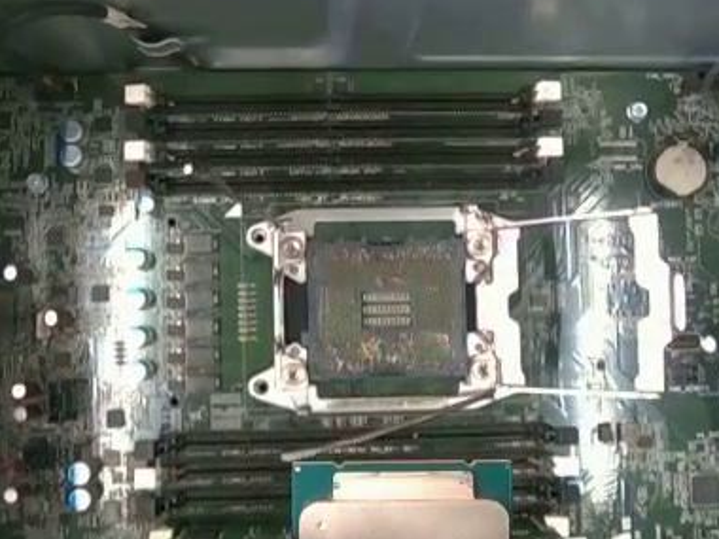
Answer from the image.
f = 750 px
(1) Please tell me whether the spot at pixel (x=449, y=481) or the spot at pixel (x=589, y=174) is farther from the camera. Reply in plain English.
Solution: The spot at pixel (x=589, y=174).
(2) What's the distance to the spot at pixel (x=6, y=430) from the camera position in cm? Reply in plain English.
Solution: Somewhere near 27.0 cm.
(3) Would the spot at pixel (x=292, y=354) be more than 70 cm from the camera in this shot? Write 1 for yes and 0 for no.
Solution: 0
